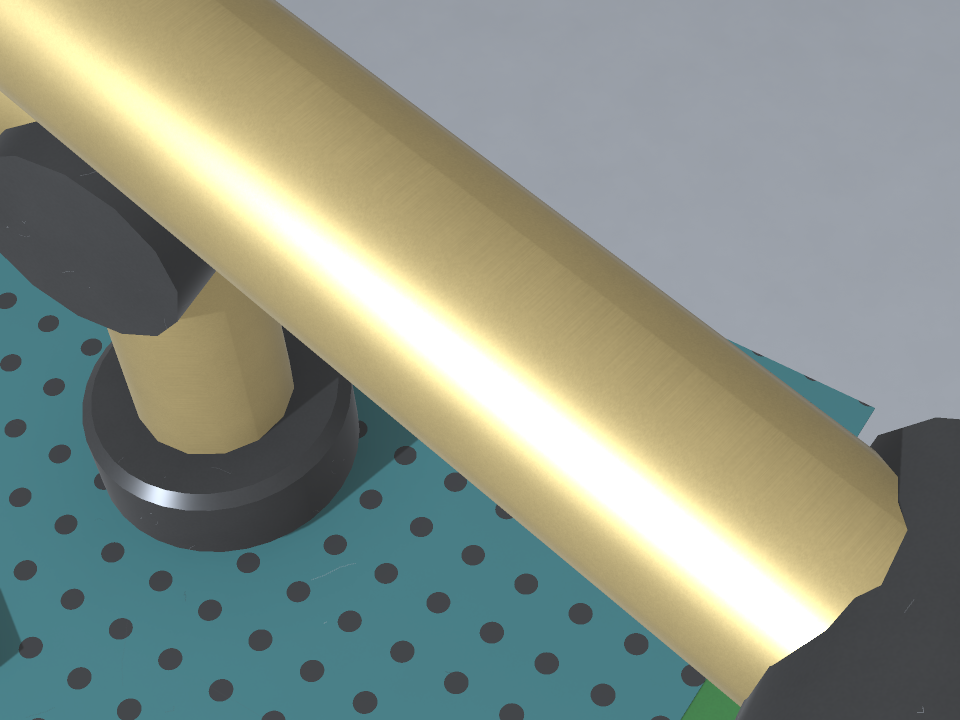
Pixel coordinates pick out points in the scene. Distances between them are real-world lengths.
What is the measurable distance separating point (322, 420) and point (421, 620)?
2.94 inches

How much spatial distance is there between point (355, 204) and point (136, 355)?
0.224 metres

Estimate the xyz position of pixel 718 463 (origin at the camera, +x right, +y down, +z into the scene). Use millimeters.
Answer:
(43, 19, 328)

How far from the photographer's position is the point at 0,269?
698mm

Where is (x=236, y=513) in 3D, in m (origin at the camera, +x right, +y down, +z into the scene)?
(-0.081, 0.051, 0.596)

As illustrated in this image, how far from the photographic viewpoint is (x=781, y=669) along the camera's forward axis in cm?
32.0

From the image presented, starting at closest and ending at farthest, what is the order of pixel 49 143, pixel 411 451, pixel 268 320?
pixel 49 143, pixel 268 320, pixel 411 451

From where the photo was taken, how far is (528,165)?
65.58 inches

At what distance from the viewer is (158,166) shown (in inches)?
14.78

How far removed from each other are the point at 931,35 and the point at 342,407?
127.0 centimetres

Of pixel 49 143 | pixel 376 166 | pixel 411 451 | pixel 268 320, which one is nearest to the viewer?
pixel 376 166

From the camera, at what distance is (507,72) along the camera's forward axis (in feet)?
5.701

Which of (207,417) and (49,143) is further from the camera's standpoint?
(207,417)

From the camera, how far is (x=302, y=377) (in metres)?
0.618

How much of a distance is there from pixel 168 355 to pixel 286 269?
0.663 feet

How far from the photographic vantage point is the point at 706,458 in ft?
1.079

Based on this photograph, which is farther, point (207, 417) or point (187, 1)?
point (207, 417)

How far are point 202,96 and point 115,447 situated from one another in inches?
10.12

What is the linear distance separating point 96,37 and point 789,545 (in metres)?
0.179

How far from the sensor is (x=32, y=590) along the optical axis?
2.013 feet

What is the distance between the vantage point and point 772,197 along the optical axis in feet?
5.344

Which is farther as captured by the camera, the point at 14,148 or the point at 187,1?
the point at 14,148

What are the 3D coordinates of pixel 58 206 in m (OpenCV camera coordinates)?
(-0.114, -0.042, 0.488)
